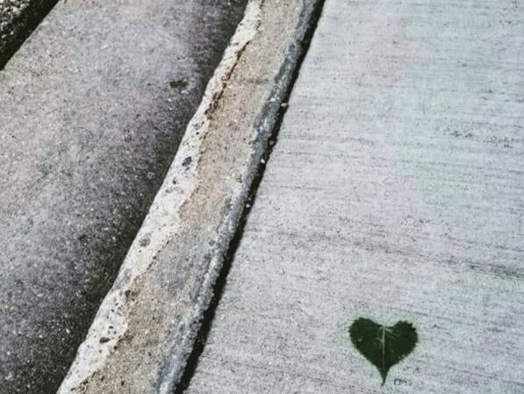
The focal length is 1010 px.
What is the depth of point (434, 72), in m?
1.399
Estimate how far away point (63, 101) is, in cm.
149.9
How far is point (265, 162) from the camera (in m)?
1.322
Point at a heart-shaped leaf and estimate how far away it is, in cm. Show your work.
Position in the image: (383, 342)
Edge pixels: (348, 334), (412, 348)
Apparent size = sqrt((412 - 348)^2 + (348 - 334)^2) = 66 px
True size ≈ 7.5 cm
Distance from the camera = focal length * true size / apparent size = 1010 * 7.5 / 66 = 114.8 cm
